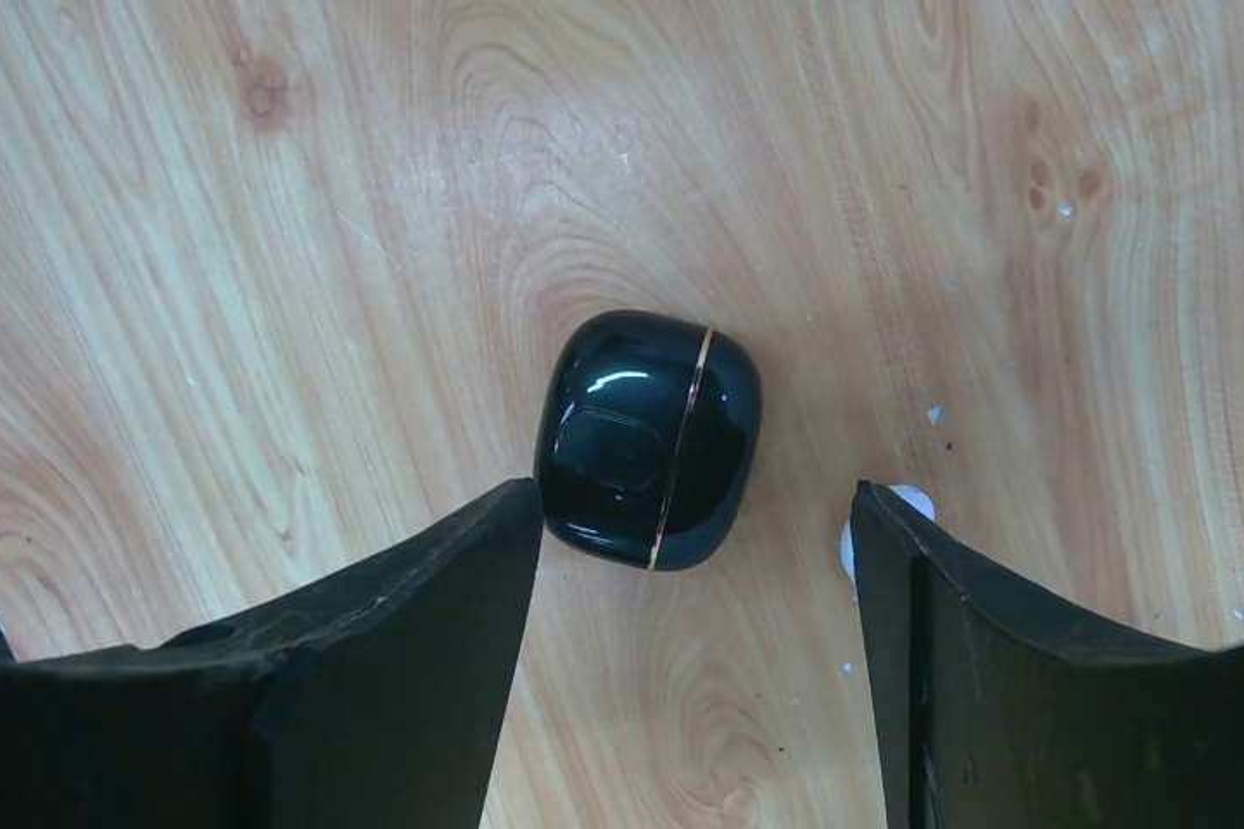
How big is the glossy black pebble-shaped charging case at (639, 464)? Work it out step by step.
True size: about 5.1 cm
Edges: (617, 559), (675, 319)
Size in pixels = sqrt((675 - 617)^2 + (559 - 319)^2) = 247 px
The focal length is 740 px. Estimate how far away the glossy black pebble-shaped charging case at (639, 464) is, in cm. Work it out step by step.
Distance = focal length * true size / size in pixels = 740 * 5.1 / 247 = 15.3 cm
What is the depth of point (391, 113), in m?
0.16
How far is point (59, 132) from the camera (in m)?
0.16
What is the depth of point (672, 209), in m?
0.16
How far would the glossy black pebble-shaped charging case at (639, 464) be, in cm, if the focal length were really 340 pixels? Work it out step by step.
Distance = focal length * true size / size in pixels = 340 * 5.1 / 247 = 7.0 cm
